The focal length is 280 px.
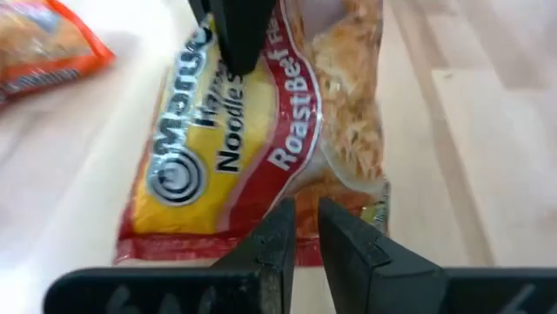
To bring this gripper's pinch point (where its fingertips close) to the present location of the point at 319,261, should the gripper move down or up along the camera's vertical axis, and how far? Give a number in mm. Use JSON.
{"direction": "down", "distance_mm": 23}

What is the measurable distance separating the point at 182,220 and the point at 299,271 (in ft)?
0.18

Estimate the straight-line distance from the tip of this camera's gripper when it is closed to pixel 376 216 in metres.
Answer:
0.04

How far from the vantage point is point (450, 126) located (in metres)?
0.17

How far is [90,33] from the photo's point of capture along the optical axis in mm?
220

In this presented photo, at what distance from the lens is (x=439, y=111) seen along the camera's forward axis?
0.17 m

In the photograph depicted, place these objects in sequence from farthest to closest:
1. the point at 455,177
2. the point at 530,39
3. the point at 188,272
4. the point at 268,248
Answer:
1. the point at 530,39
2. the point at 455,177
3. the point at 268,248
4. the point at 188,272

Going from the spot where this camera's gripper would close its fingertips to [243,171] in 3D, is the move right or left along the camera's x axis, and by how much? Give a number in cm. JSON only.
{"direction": "left", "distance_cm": 2.4}

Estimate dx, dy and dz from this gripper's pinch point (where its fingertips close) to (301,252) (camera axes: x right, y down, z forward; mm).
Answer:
(-2, 19, 5)

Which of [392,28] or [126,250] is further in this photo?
[392,28]

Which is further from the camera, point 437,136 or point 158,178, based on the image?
point 437,136

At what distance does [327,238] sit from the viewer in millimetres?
88

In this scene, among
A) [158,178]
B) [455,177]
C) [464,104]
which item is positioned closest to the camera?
[158,178]

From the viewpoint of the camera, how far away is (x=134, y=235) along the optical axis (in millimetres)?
105

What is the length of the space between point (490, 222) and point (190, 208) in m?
0.14

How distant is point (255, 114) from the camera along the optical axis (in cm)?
10.6

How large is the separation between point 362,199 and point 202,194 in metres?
0.07

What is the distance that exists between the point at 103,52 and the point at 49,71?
0.04 metres

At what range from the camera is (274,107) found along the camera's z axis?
0.355ft

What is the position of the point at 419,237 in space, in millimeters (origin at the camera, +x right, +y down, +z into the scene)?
(64, 36, 129)

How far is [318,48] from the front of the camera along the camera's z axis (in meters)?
0.12

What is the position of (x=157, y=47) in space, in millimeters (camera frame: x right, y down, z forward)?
(-102, -92, 231)

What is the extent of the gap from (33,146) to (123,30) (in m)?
0.13

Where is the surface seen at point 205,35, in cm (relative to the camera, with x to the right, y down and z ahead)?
(-2.8, -4.6, 10.4)

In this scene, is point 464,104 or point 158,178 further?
point 464,104

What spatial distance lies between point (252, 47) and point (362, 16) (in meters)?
0.06

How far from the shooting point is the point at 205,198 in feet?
0.34
